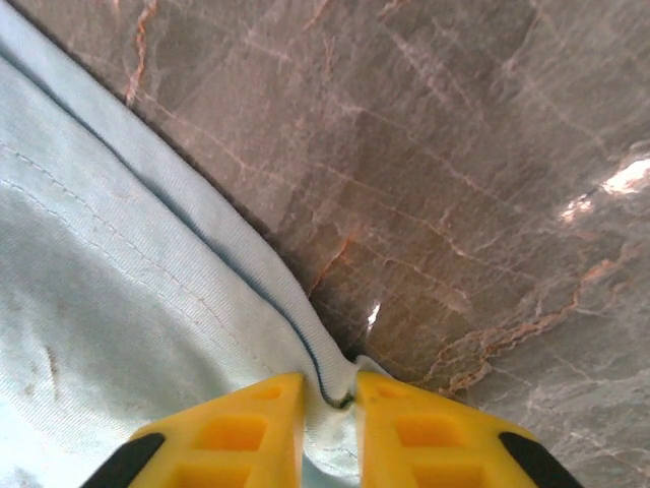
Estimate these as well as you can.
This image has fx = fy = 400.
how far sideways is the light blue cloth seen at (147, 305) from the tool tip 0.04 meters to the left
